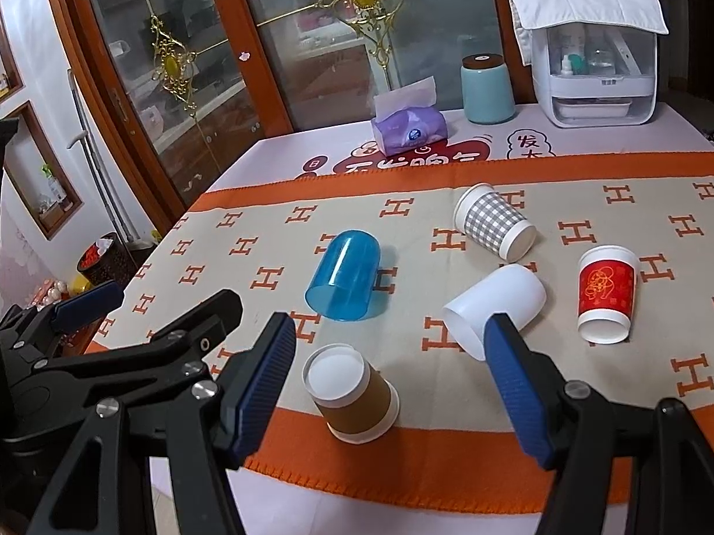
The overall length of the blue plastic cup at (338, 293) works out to 4.5 inches.
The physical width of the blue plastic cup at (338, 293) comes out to 2.6 inches.
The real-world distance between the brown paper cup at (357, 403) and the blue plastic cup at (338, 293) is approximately 5.6 inches.
